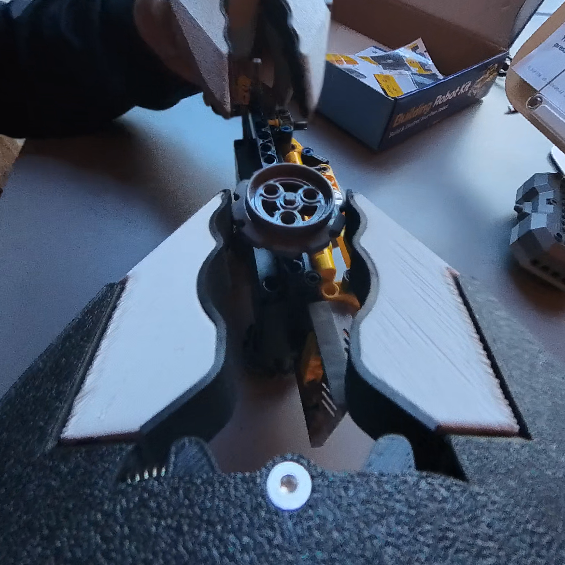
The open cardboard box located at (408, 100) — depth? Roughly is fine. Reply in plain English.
The camera is separated from the open cardboard box located at (408, 100) by 13 inches.

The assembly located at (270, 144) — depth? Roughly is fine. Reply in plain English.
The camera is separated from the assembly located at (270, 144) by 7 inches.

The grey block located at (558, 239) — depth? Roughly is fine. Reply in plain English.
The camera is separated from the grey block located at (558, 239) by 10 inches.

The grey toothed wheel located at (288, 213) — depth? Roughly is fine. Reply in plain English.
The camera is separated from the grey toothed wheel located at (288, 213) by 5 inches.

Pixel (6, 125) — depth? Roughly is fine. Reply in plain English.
The camera is separated from pixel (6, 125) by 13 inches.

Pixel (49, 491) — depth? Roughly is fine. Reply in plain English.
The camera is separated from pixel (49, 491) by 2 inches.

